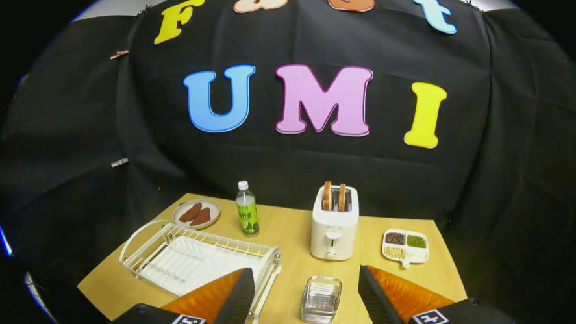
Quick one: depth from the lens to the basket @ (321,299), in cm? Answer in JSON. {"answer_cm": 36.2}
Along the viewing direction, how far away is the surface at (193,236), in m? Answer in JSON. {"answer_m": 0.617}
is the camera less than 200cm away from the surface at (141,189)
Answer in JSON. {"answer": true}
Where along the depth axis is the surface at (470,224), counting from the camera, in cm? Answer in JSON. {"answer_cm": 67.7}
